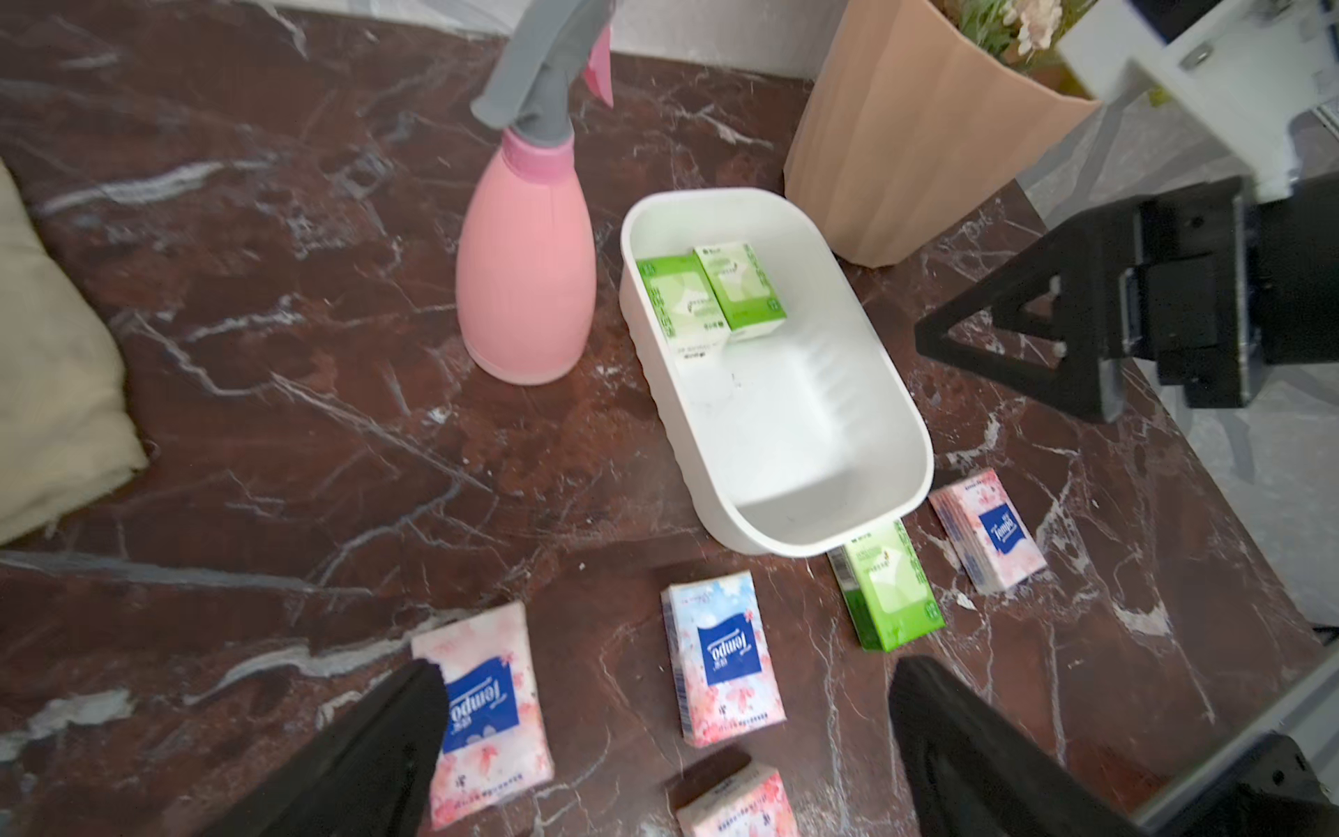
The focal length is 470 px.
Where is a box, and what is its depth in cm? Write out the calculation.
Pixel: (727, 690)
Endpoints: (673, 669), (767, 647)
Apparent size = sqrt((767 - 673)**2 + (669 - 647)**2) = 97 px
True size ~ 5.4 cm
Distance = focal length * true size / apparent size = 470 * 5.4 / 97 = 26.2 cm
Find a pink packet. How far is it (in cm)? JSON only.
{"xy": [495, 759], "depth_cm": 20.8}
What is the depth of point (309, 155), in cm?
33.5
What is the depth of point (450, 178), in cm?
36.3
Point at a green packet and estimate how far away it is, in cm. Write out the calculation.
Pixel: (881, 577)
Endpoints: (847, 605), (923, 572)
Apparent size = sqrt((923 - 847)**2 + (605 - 572)**2) = 83 px
True size ~ 5.5 cm
Distance = focal length * true size / apparent size = 470 * 5.5 / 83 = 31.1 cm
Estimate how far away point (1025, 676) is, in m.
0.339
